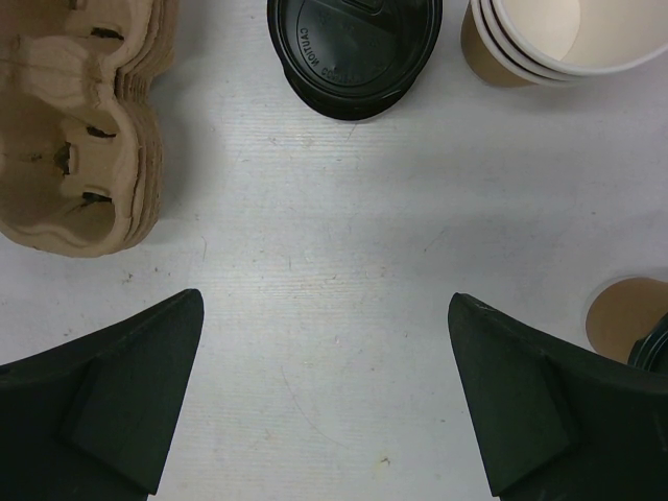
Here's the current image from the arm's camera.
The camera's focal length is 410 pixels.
What distance is pixel <530, 335> from the camera at? [inches] No need to be exact. Digits only.
4

Estimate the distance between the camera and pixel <592, 94>. [inches] No need to be exact. Digits only.
11

How far does pixel <327, 362> lie from the point of view of this shot? [inches] No need to be exact. Digits only.
13

Which one's further back, pixel <411, 288> or pixel <629, 319>?
pixel <411, 288>

pixel <265, 262> further than 20 inches from cam
No.

Where along the depth axis is pixel <333, 425>, counting from the camera? [inches] No need to be exact. Digits only.
14

